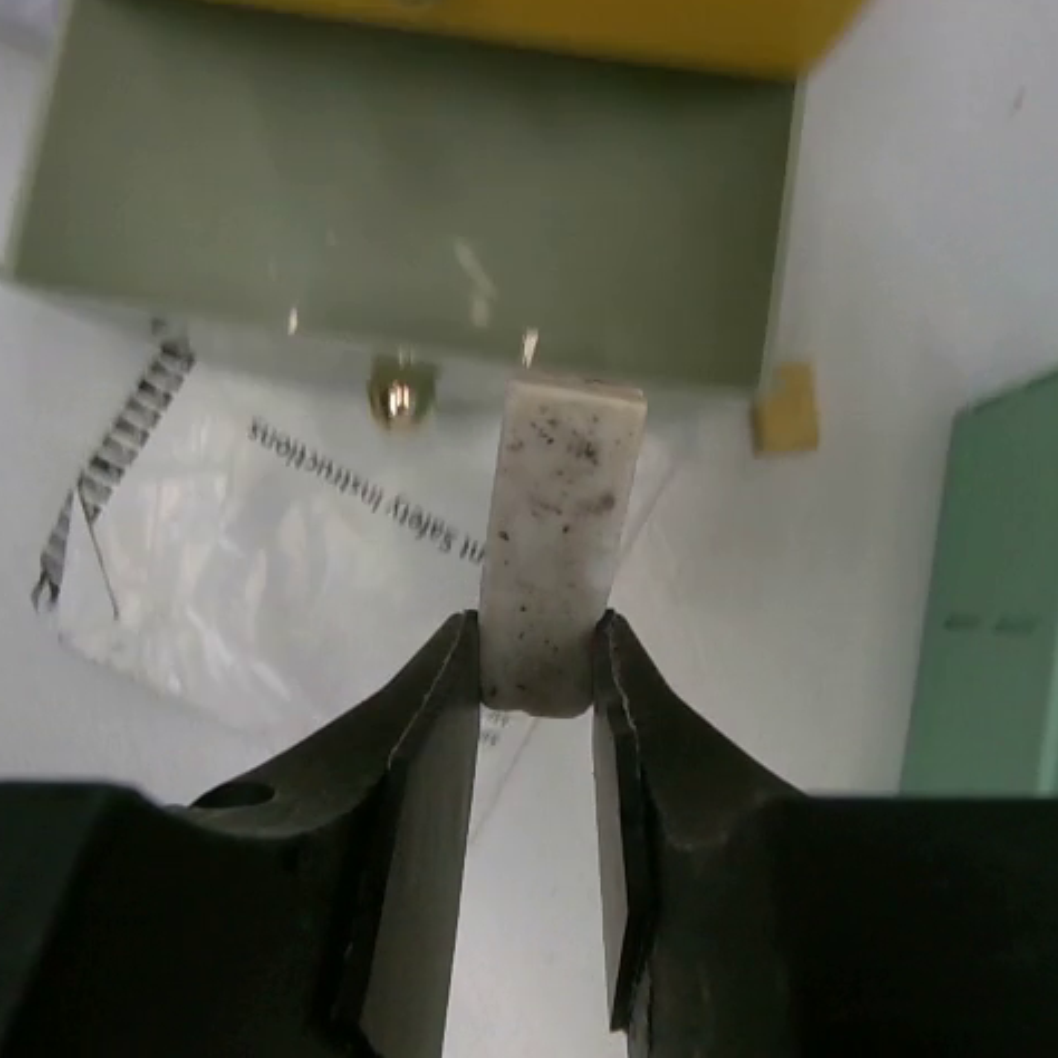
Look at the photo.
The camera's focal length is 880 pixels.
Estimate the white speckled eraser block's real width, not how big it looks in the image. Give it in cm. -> 2.1 cm
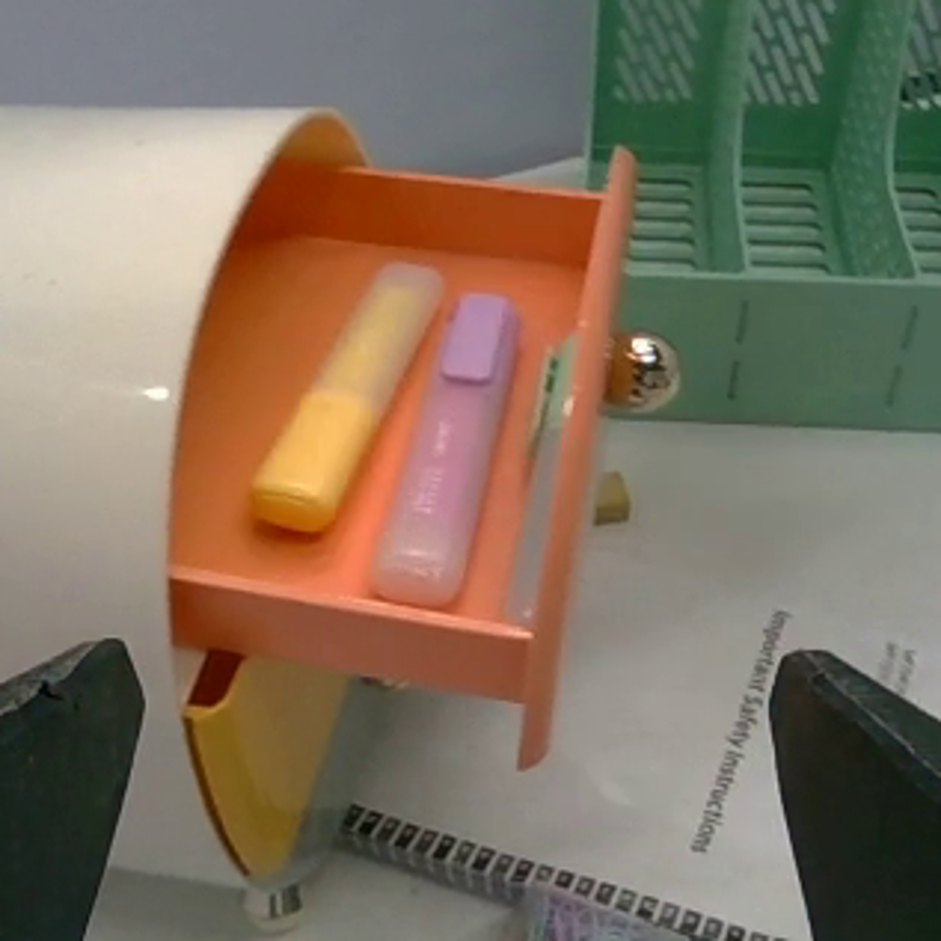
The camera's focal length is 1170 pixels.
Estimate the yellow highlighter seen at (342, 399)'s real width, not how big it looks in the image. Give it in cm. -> 2.1 cm
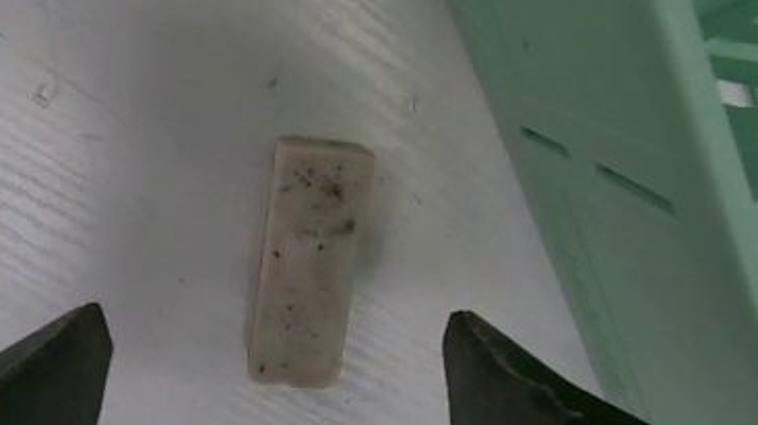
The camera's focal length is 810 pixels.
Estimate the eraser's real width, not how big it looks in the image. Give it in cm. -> 2.0 cm
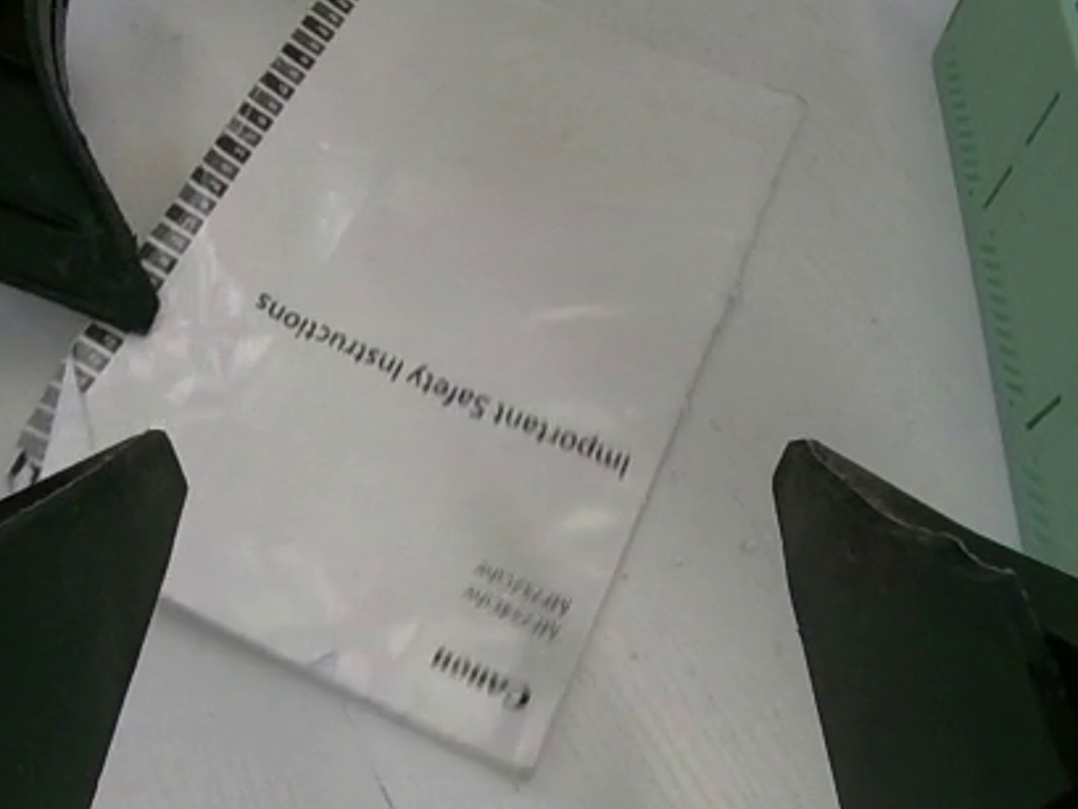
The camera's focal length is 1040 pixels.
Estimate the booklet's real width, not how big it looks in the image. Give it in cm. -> 17.5 cm
